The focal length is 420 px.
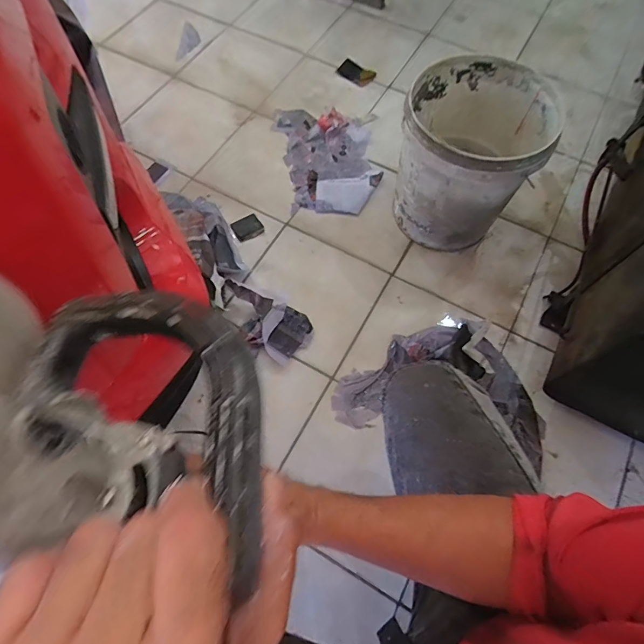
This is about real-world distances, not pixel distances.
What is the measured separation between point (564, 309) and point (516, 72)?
0.50 metres

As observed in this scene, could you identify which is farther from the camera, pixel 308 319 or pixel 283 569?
pixel 308 319

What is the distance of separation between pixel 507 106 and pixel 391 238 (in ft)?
1.24

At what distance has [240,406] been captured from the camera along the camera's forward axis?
21.6 centimetres

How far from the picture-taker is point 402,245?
3.449ft

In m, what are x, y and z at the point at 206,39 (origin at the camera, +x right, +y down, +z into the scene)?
(-0.370, -0.907, 1.338)

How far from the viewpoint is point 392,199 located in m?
1.07

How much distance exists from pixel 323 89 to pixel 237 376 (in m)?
1.27

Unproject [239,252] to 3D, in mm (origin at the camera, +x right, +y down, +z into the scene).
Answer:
(-202, -172, 1023)

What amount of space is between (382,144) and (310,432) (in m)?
0.77

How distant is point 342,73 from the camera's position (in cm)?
127.8

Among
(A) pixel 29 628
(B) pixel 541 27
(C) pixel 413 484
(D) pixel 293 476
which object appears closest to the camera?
(A) pixel 29 628

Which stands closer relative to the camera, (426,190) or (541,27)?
(426,190)

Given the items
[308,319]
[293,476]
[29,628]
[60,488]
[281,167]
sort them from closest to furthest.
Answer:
[29,628] < [60,488] < [293,476] < [308,319] < [281,167]

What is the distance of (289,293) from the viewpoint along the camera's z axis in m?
0.93

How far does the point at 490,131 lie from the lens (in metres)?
0.99

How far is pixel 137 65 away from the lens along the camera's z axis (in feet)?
4.34

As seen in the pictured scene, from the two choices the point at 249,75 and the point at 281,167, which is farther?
the point at 249,75

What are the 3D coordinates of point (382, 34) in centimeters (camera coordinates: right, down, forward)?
(19.3, -91.3, 132.4)

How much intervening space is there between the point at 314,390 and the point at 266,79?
40.12 inches

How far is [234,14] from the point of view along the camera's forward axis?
138.1 cm

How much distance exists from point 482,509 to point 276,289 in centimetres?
66.5

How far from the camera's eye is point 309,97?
127.2 cm
